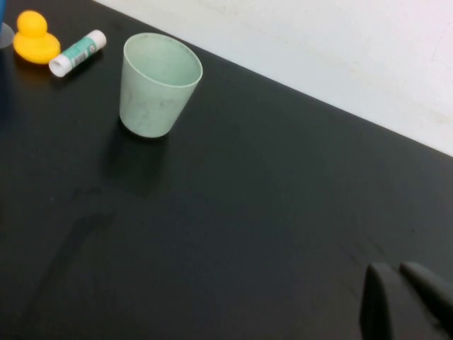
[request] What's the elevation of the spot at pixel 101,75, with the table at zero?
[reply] Roughly 0.0 centimeters.
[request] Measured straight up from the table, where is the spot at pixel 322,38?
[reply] Roughly 8.4 centimeters.
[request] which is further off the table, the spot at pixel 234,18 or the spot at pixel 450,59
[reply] The spot at pixel 450,59.
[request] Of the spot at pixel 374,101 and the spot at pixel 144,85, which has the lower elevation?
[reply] The spot at pixel 374,101.
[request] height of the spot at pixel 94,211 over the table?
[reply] Roughly 0.0 centimeters.
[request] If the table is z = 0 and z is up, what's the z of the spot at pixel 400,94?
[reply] Roughly 5.7 centimeters.
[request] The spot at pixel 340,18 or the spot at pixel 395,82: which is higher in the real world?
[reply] The spot at pixel 340,18.
